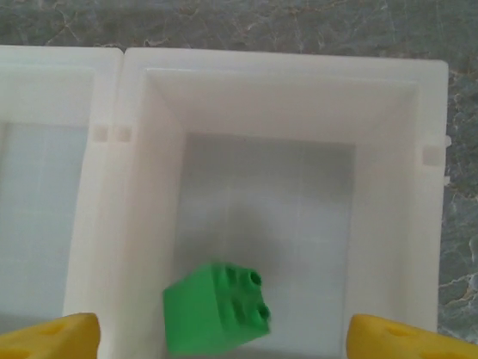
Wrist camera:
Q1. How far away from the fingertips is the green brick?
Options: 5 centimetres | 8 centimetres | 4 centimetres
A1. 5 centimetres

